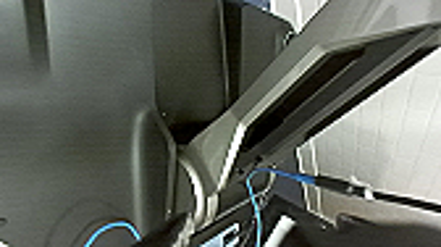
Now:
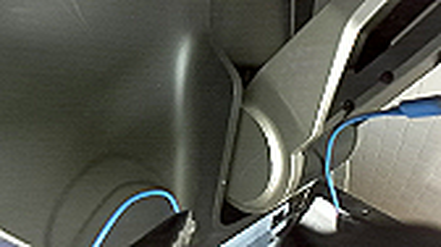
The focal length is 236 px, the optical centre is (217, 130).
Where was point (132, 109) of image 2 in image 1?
[101, 167]
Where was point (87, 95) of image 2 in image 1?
[71, 162]
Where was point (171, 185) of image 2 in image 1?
[132, 217]
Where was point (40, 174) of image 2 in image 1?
[39, 215]
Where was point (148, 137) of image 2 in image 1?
[113, 185]
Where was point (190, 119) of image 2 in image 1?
[143, 170]
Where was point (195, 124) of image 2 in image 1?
[147, 173]
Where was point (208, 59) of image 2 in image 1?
[154, 130]
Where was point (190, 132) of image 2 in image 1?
[144, 179]
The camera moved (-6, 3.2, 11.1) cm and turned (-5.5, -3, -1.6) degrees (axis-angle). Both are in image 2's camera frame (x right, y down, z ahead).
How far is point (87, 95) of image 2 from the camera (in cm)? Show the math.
Same point in image 1: (71, 162)
Lens distortion: small
With the camera's turn undone = (71, 162) rotated by (5.5, 3, 1.6) degrees = (88, 135)
Parallax in y = 135 - 95 = 40 px
Pixels from centre = 135 - 130 = 5 px
Depth = (focal length * move down - pixels from centre * move ahead) / parallax = (236 * 3.2 - 5 * 11.1) / 40 = (755.2 - 55.5) / 40 = 699.7 / 40 = 17.5 cm
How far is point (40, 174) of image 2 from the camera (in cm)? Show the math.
Same point in image 1: (39, 215)
Lens distortion: small
With the camera's turn undone = (39, 215) rotated by (5.5, 3, 1.6) degrees = (60, 183)
Parallax in x = 60 - 40 = 20 px
Pixels from centre = 60 - 217 = -157 px
Depth = (focal length * move right - pixels from centre * move ahead) / parallax = (236 * (-6) - (-157) * 11.1) / 20 = (-1416 - (-1742.7)) / 20 = 326.7 / 20 = 16.3 cm
